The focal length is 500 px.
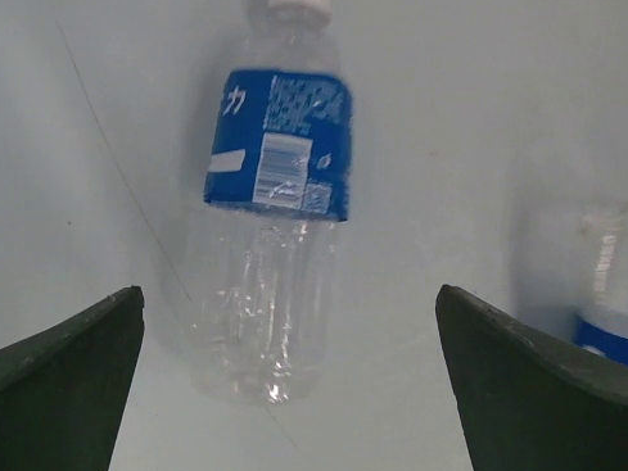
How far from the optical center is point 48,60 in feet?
0.835

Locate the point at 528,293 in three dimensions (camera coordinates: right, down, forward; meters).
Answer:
(0.127, 0.034, 0.302)

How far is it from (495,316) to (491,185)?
7.67 inches

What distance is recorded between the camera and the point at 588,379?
80mm

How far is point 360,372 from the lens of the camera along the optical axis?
289 millimetres

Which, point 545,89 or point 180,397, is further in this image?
point 545,89

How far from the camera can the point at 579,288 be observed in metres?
0.294

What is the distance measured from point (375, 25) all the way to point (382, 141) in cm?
6.5

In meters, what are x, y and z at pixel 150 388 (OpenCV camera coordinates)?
(-0.090, 0.084, 0.272)

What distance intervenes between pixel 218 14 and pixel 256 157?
9.7cm

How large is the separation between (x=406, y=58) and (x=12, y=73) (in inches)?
8.32

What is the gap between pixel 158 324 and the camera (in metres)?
0.271

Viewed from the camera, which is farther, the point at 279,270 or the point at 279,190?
the point at 279,270

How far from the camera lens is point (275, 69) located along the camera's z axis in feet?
0.763

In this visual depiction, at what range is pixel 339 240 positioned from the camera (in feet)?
0.929

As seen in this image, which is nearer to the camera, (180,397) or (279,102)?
(279,102)

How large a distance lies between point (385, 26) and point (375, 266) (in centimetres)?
13.5

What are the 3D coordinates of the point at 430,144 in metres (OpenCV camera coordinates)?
(0.066, -0.052, 0.288)

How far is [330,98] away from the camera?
0.756ft

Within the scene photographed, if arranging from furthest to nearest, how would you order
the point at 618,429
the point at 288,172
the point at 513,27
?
the point at 513,27
the point at 288,172
the point at 618,429

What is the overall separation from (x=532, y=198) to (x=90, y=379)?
26.6cm

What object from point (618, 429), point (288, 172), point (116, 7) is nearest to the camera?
point (618, 429)

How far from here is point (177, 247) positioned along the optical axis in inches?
10.64
